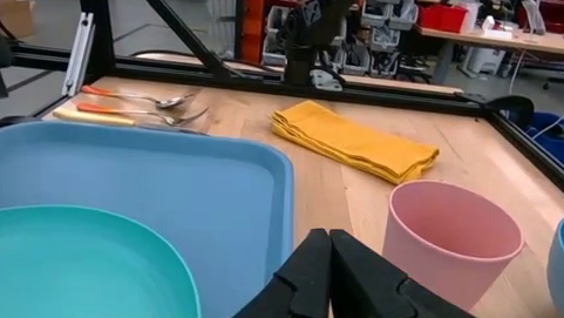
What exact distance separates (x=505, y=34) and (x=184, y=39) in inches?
90.56

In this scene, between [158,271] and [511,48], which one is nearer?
[158,271]

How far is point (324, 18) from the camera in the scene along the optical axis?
0.622 metres

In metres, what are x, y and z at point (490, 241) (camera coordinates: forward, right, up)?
(0.245, 0.138, -0.055)

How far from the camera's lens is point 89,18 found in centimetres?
65.3

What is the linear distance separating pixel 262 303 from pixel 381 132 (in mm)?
539

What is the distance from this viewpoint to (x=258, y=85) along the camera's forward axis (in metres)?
0.710

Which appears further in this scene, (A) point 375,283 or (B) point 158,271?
(B) point 158,271

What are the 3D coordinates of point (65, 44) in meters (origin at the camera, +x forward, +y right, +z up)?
(3.169, -1.774, 0.935)

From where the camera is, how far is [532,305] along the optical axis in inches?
12.26

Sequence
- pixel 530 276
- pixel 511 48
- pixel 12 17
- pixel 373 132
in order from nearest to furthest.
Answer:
pixel 530 276 < pixel 373 132 < pixel 511 48 < pixel 12 17

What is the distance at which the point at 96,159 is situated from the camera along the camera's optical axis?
1.479ft

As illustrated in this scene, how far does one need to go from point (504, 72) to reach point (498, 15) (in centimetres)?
135.3

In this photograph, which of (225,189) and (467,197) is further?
(225,189)

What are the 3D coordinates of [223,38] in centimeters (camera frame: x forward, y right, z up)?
(267.7, -40.4, 83.1)

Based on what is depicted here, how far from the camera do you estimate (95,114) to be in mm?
553

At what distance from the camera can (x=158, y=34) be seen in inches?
143.65

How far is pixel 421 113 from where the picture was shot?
2.329 feet

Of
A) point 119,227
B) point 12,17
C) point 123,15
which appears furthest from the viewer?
point 123,15

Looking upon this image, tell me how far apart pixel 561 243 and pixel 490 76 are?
155.87 inches

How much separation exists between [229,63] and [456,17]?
6.004 feet

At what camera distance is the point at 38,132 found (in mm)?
465

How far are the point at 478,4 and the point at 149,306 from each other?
101.90 inches
